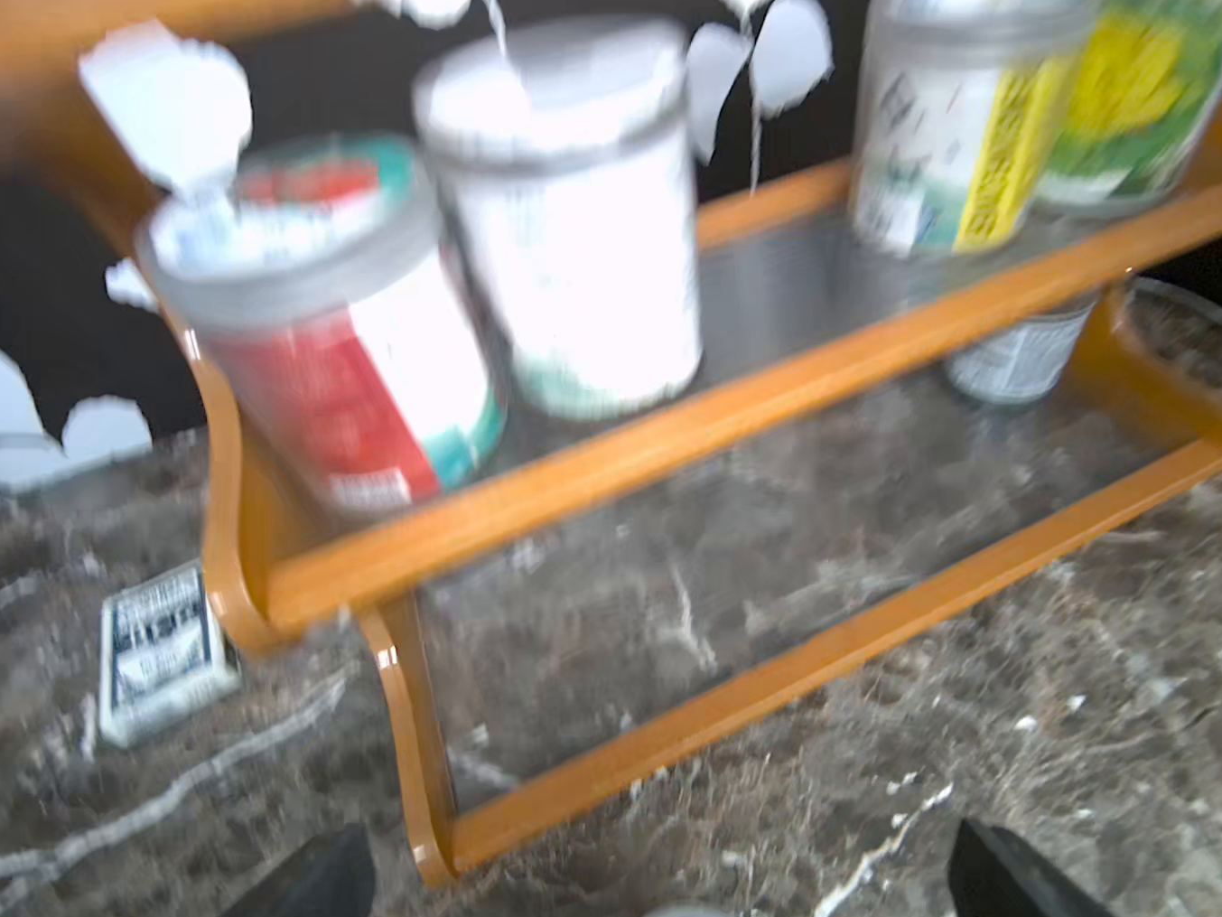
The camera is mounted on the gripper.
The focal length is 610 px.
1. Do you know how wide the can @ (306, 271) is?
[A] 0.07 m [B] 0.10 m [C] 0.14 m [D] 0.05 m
[A] 0.07 m
